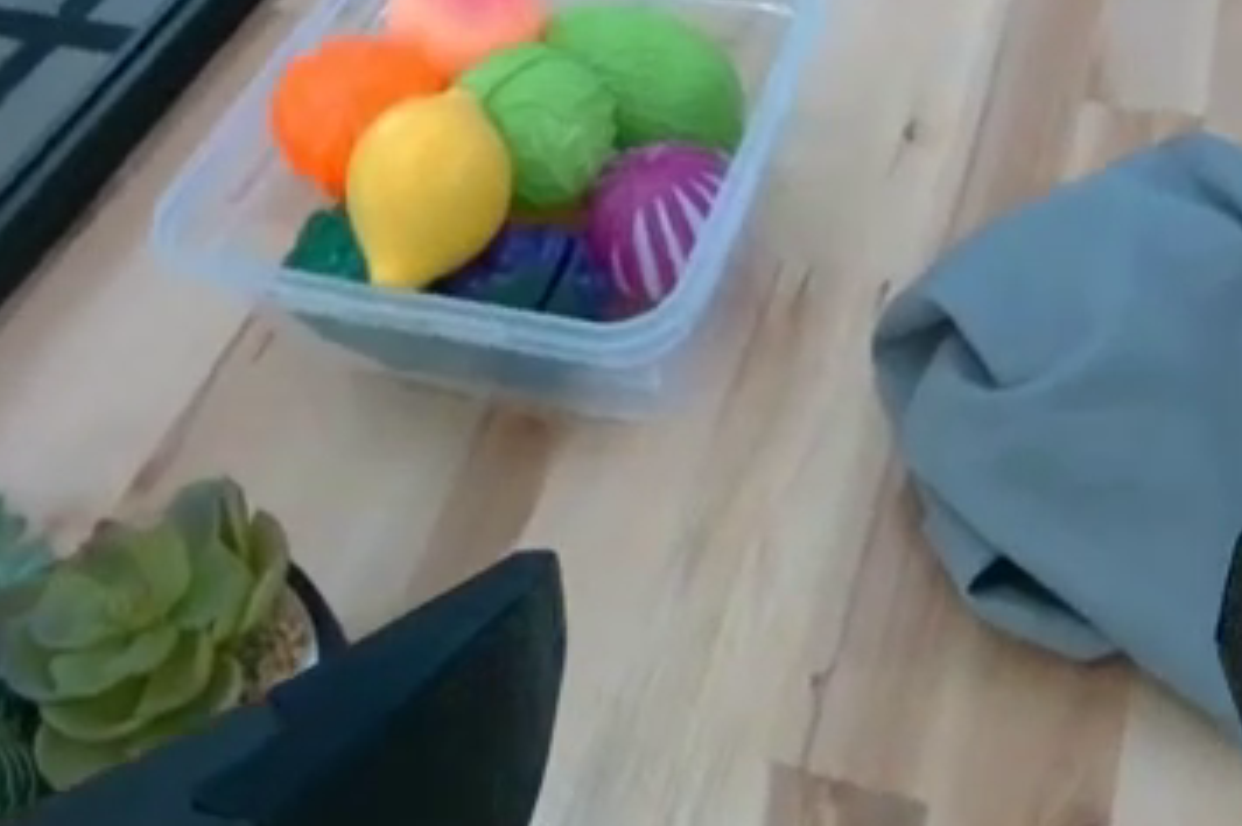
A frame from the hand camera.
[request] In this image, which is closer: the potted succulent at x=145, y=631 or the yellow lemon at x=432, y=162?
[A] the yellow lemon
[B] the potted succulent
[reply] B
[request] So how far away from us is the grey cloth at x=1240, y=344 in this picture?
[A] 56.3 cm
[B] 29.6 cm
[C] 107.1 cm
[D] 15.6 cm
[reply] B
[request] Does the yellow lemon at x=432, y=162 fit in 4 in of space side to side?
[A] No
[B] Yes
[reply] B
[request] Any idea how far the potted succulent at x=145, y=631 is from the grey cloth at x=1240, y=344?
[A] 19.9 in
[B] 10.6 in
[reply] B
